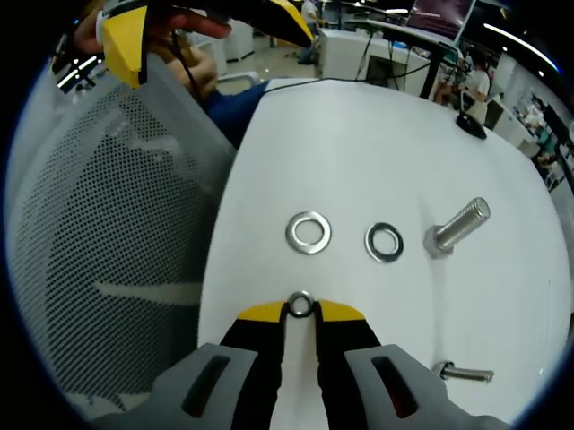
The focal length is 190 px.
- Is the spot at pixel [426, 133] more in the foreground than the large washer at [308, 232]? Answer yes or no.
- No.
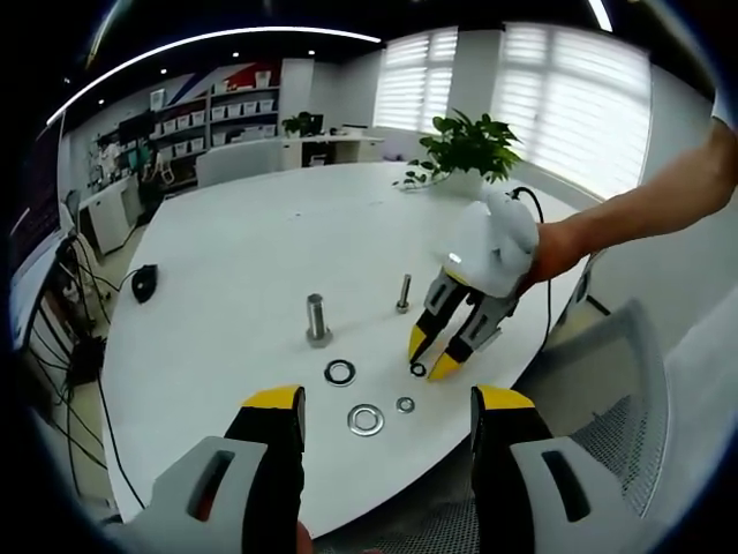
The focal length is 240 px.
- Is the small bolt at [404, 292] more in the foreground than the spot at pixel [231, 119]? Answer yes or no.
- Yes.
